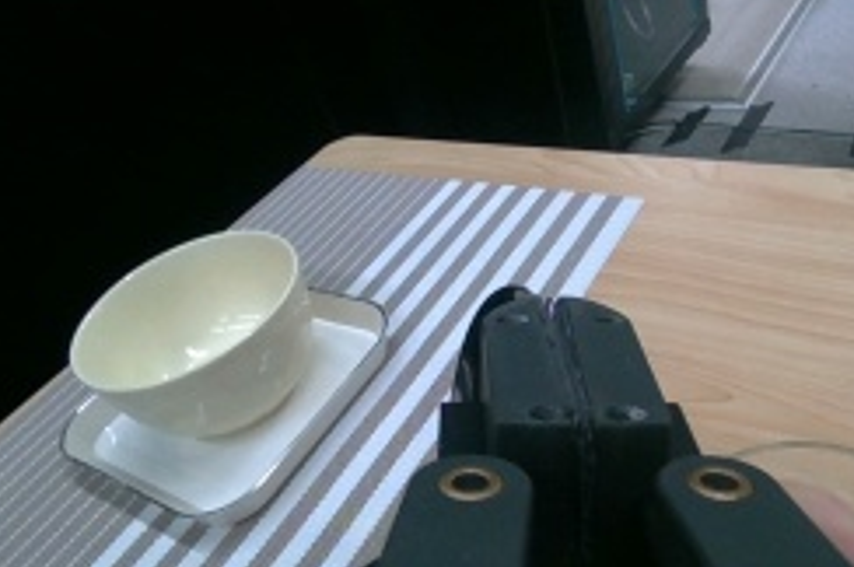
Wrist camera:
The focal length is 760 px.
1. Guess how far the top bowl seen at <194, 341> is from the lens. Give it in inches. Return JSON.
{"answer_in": 17.3}
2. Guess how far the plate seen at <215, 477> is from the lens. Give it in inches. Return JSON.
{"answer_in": 14.9}
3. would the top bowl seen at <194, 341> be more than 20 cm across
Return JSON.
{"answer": false}
